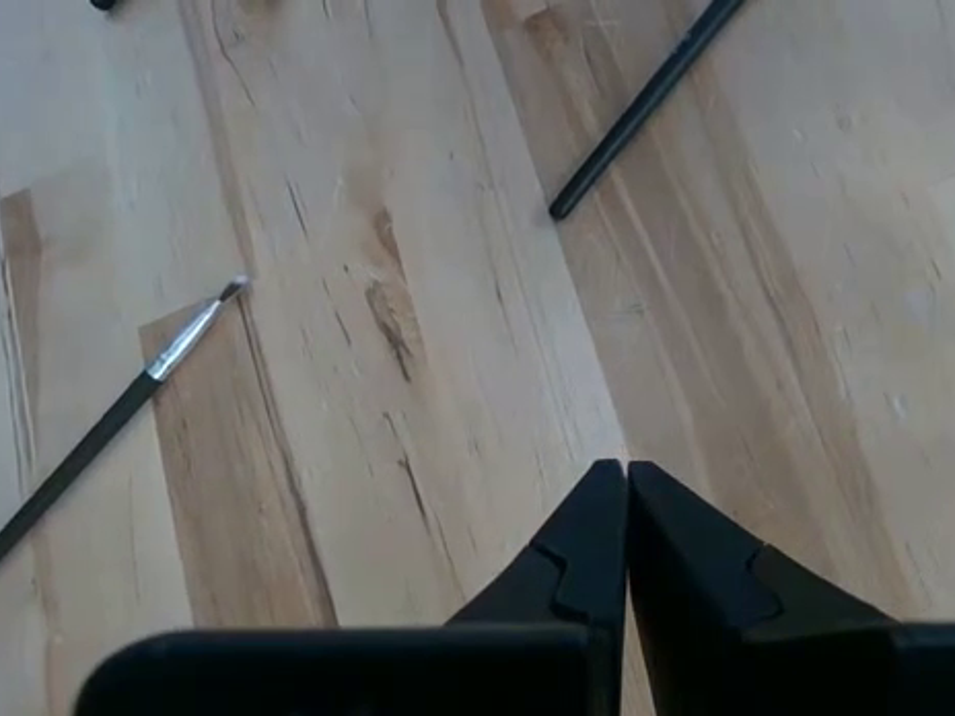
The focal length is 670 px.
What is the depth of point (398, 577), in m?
0.173
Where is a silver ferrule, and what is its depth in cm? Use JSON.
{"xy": [161, 367], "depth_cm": 19.6}
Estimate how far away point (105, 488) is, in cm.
19.6
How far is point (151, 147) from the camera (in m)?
0.211
